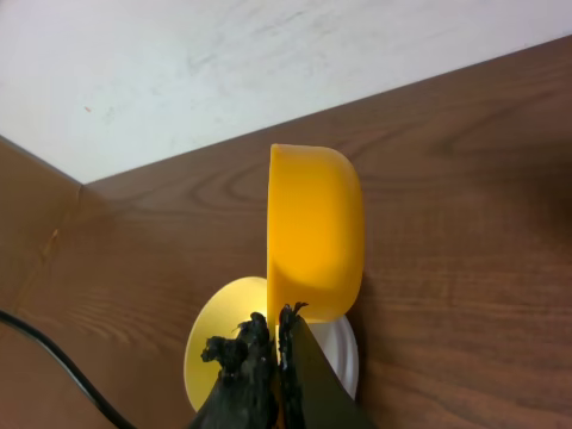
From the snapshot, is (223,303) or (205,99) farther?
(205,99)

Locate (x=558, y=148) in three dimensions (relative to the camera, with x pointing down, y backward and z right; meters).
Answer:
(-0.055, -0.330, 0.224)

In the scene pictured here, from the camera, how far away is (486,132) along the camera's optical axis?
37.6cm

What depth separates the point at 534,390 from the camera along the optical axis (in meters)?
0.26

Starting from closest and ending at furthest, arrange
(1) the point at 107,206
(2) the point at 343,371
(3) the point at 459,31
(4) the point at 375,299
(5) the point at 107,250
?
(2) the point at 343,371 < (4) the point at 375,299 < (3) the point at 459,31 < (5) the point at 107,250 < (1) the point at 107,206

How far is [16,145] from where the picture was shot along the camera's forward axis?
0.89 meters

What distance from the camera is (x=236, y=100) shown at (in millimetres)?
560

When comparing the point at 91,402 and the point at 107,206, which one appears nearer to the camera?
the point at 91,402

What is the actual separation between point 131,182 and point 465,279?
2.344 feet

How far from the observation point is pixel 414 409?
294 millimetres

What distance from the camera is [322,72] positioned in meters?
0.48

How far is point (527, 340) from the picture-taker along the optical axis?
0.905 ft

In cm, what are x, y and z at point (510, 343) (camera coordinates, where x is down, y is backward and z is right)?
(9.1, -28.0, 15.7)

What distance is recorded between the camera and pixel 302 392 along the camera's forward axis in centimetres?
6.3

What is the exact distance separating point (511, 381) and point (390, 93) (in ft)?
1.11

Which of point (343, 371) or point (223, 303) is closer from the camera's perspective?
point (343, 371)

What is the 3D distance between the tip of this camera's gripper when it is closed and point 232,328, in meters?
0.29

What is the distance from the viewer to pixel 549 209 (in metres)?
0.31

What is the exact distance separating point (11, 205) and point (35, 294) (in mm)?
227

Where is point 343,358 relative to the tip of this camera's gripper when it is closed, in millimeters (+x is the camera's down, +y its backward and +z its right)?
(81, -219, 52)

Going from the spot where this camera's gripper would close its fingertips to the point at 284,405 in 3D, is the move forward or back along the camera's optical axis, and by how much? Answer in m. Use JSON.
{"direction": "back", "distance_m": 0.032}

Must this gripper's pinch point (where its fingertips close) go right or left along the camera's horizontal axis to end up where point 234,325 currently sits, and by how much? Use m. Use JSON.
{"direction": "left", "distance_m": 0.044}

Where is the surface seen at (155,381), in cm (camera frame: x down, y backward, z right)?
(20.9, -47.2, -16.3)

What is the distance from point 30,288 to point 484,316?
37.92 inches

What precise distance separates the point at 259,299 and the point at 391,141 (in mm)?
232

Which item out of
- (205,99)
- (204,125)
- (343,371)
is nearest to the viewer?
(343,371)

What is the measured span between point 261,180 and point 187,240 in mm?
150
